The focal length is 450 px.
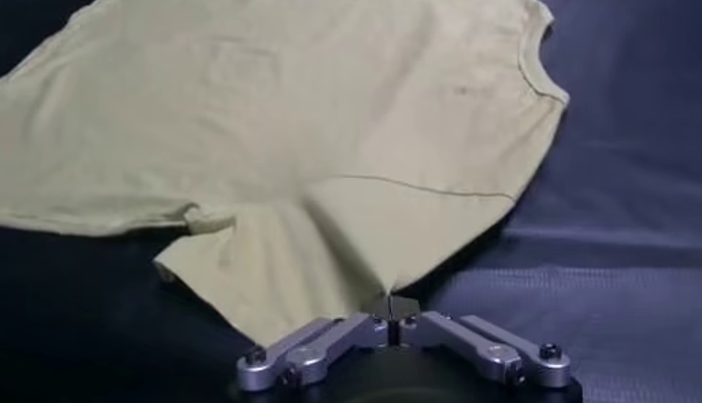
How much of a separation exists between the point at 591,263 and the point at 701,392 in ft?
0.250

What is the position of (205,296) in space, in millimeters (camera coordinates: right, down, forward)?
(-86, 56, 268)

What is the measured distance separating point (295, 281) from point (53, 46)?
45.5 cm

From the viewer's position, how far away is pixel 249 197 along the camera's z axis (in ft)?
1.049

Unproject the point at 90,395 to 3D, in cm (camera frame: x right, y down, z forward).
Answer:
(-14.1, 10.5, 24.5)

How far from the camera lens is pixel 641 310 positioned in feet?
0.742

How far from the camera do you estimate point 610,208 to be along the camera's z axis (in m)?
0.269

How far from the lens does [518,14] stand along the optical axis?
42.2 centimetres

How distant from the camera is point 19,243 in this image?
0.329 meters

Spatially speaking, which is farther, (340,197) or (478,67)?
(478,67)

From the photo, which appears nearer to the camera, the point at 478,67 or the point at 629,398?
the point at 629,398

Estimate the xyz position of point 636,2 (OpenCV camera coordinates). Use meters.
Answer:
(0.274, -0.192, 0.416)

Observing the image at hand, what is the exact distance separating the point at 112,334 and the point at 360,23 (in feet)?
1.137

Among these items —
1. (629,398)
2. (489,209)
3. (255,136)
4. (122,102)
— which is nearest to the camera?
(629,398)

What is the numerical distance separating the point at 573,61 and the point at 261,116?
267 millimetres

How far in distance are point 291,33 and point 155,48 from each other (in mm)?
150

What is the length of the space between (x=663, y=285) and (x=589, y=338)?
0.175 feet

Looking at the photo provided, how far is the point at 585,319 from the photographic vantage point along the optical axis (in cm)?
22.8

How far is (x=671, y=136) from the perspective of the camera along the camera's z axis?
11.80 inches

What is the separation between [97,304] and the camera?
0.284 meters

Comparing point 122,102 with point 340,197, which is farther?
point 122,102

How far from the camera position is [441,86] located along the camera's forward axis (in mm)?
366

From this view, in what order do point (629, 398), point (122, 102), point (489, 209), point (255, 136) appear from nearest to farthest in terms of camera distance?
1. point (629, 398)
2. point (489, 209)
3. point (255, 136)
4. point (122, 102)
